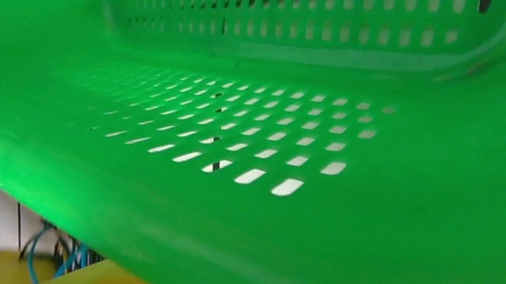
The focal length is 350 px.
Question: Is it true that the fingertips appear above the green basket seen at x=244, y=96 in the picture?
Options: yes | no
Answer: no

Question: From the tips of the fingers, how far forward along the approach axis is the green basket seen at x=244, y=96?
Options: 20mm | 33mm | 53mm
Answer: 53mm

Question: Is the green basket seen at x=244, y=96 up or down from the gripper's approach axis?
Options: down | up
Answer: up

